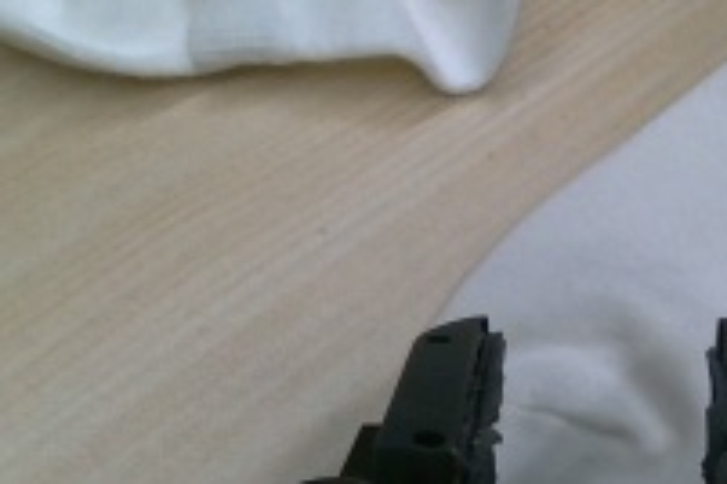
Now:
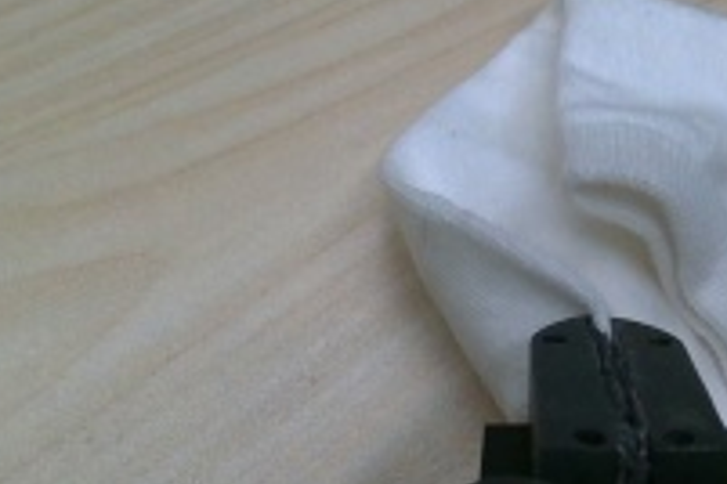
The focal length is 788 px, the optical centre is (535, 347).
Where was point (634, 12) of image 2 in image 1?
out of view
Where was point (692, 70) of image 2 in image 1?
out of view
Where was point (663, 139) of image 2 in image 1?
out of view
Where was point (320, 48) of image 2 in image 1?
out of view
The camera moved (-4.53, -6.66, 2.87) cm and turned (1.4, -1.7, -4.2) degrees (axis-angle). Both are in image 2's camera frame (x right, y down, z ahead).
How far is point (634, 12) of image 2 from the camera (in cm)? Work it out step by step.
Match in image 1: out of view, so can't triangulate
Estimated depth ~ 14.2 cm
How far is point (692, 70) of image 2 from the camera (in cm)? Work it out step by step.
Match in image 1: out of view, so can't triangulate
Estimated depth ~ 13.6 cm
